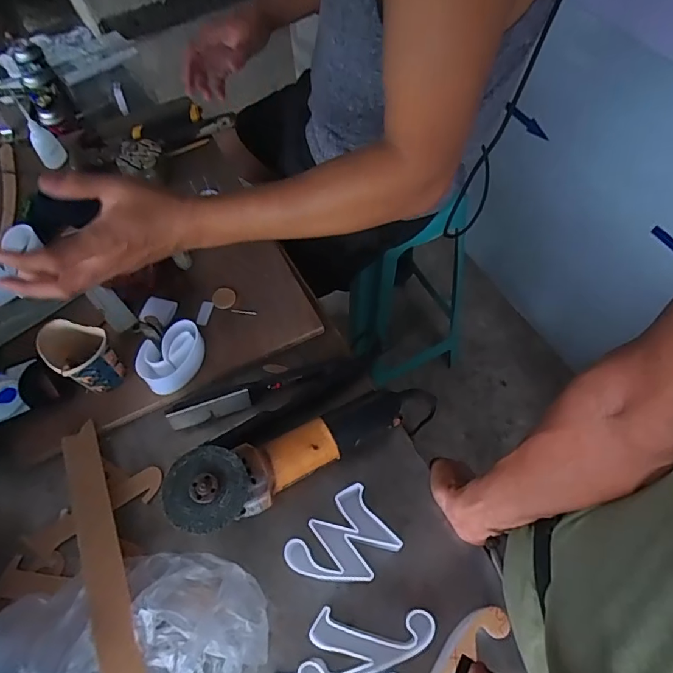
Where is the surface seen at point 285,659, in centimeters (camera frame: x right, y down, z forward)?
(-5.3, 33.5, 49.0)

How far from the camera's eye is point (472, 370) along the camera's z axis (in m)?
1.469

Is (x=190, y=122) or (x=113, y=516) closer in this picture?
(x=113, y=516)

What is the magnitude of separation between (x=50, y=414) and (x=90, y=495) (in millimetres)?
127

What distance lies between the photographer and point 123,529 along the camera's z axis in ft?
1.811

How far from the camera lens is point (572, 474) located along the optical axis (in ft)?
1.196

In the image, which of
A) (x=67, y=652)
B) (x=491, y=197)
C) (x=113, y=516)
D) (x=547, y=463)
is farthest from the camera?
(x=491, y=197)

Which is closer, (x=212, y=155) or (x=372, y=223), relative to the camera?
(x=372, y=223)

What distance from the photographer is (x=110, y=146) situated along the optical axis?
0.851m

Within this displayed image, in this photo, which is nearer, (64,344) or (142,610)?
(142,610)

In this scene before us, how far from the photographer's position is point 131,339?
2.149 feet

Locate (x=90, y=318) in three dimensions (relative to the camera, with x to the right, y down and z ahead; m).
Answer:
(-0.343, -0.025, 0.659)

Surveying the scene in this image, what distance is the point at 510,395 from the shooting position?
1.434 meters

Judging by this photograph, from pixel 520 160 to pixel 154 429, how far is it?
4.017 ft

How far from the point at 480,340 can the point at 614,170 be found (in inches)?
24.09

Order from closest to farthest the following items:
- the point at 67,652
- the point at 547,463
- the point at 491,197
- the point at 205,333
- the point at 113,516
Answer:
1. the point at 547,463
2. the point at 67,652
3. the point at 113,516
4. the point at 205,333
5. the point at 491,197

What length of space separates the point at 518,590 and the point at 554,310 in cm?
135.6

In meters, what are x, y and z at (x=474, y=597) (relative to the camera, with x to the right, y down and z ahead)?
(0.152, 0.285, 0.517)

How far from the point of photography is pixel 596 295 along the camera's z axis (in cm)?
153.7

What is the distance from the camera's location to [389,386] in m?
1.391

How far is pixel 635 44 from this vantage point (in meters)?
1.012

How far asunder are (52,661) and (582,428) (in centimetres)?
52.5

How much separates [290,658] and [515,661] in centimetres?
22.7
